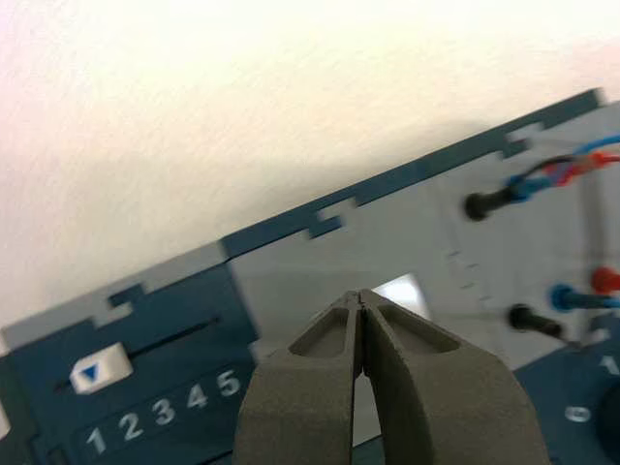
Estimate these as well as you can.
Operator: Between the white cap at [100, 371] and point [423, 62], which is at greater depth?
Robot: point [423, 62]
